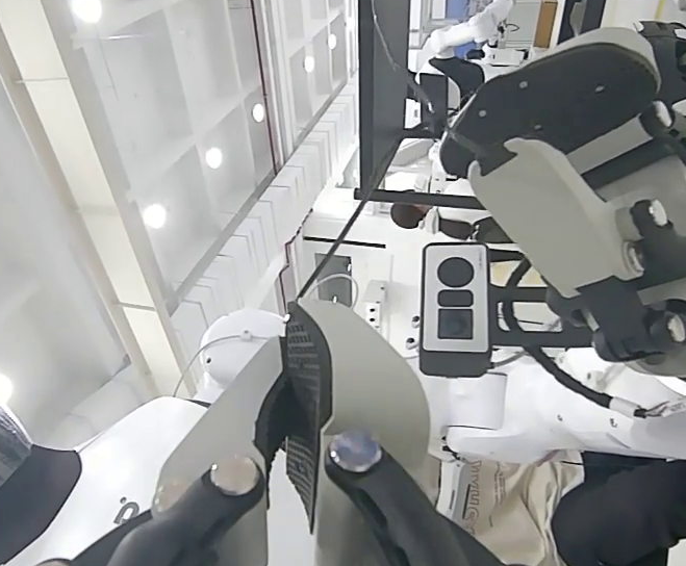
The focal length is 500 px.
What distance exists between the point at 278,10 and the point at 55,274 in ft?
8.796

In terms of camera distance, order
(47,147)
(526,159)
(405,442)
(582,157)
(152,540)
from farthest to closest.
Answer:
1. (47,147)
2. (582,157)
3. (526,159)
4. (405,442)
5. (152,540)

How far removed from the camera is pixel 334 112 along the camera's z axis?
185.56 inches

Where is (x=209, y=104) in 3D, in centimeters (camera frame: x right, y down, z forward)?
(-105.6, -138.1, 382.3)

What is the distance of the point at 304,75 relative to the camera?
4564mm

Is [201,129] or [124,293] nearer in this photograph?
[124,293]

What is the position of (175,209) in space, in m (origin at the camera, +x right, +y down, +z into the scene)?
(-1.261, -0.537, 3.626)

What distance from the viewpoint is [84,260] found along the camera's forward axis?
2.870 m

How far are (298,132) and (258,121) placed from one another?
0.379 m

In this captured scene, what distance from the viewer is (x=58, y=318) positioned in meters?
3.094

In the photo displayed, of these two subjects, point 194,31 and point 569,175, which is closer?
point 569,175

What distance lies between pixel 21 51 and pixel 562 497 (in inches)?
114.64

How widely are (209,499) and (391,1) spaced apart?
0.999m

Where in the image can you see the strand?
(336, 243)

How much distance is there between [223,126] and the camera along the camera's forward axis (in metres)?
3.963

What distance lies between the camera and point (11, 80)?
240.9 cm

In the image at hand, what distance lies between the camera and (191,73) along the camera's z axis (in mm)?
3595

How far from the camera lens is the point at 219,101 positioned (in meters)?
3.902
